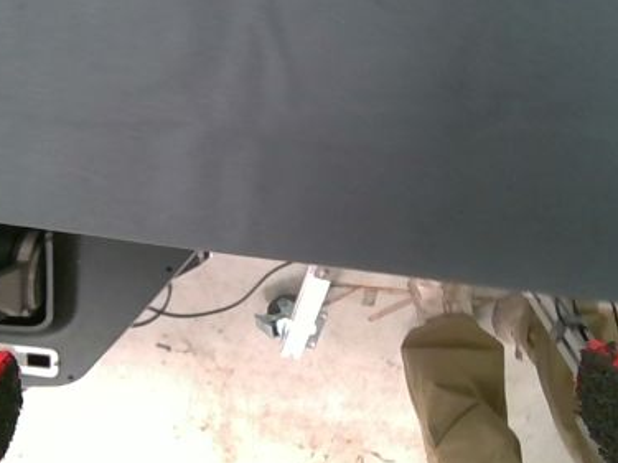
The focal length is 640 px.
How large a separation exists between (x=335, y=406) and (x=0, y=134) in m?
1.340

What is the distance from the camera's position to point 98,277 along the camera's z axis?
3.005 feet

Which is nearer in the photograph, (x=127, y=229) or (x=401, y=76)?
(x=401, y=76)

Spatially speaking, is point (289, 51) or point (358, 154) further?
point (358, 154)

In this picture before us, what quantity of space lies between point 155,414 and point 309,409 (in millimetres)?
355

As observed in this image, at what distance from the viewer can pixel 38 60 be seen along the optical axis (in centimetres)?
20.9

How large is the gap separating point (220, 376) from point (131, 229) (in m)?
1.219

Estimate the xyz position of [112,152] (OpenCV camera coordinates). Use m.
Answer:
(-0.073, -0.029, 0.229)

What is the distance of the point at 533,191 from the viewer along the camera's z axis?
0.249 m

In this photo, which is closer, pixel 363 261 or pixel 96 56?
pixel 96 56

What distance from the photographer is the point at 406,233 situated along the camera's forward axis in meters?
0.255

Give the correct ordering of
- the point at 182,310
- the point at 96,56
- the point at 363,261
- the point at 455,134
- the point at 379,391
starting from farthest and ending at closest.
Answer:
the point at 379,391 → the point at 182,310 → the point at 363,261 → the point at 455,134 → the point at 96,56

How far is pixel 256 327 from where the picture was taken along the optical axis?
135.1 cm

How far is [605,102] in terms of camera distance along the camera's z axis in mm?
233

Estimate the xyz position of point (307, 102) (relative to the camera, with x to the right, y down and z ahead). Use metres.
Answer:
(-0.001, -0.046, 0.226)

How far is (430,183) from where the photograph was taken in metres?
0.244

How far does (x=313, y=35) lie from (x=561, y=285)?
147mm

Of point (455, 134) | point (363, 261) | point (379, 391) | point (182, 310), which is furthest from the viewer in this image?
point (379, 391)

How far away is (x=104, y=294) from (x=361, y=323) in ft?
2.002

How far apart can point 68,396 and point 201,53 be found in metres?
1.390

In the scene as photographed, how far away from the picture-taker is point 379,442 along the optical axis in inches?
60.79

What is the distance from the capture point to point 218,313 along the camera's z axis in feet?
4.367

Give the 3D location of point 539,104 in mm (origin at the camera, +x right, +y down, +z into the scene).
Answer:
(82, -46, 232)
